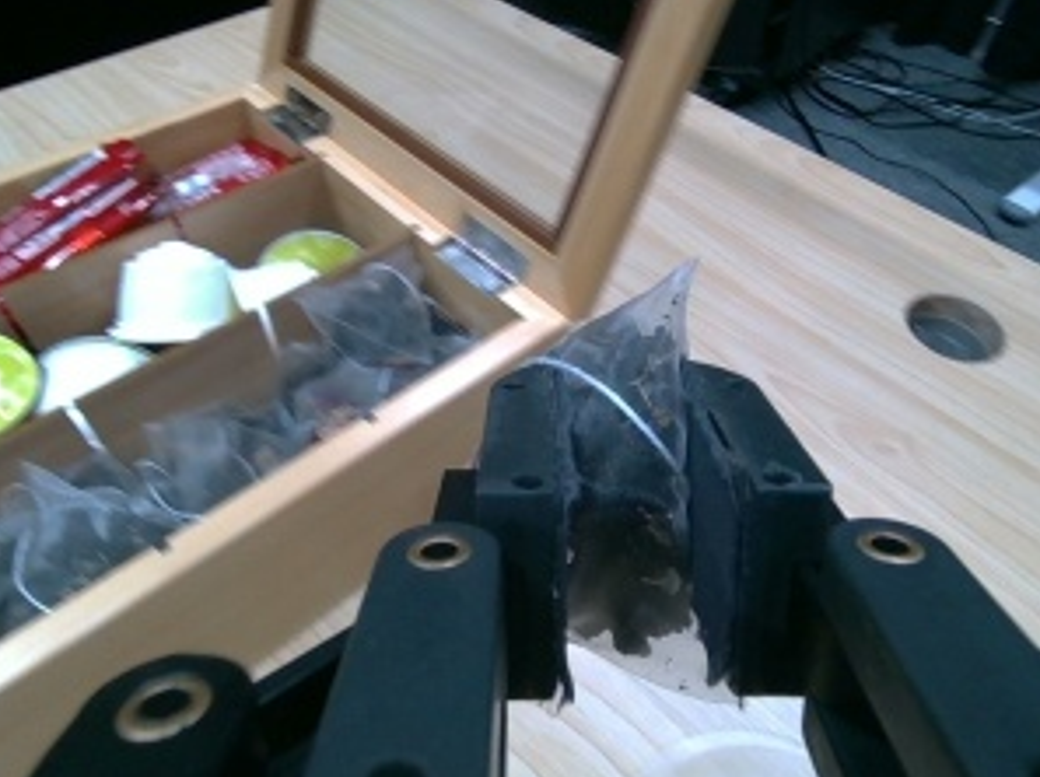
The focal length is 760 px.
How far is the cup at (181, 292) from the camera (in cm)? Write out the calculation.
Physical size: about 3.9 cm
Edges: (120, 292), (229, 292)
Size in the image = 229 - 120 = 109 px
Distance = focal length * physical size / size in the image = 760 * 3.9 / 109 = 27.2 cm
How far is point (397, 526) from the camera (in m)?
0.278
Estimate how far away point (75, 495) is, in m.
0.231
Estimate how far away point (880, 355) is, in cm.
37.7
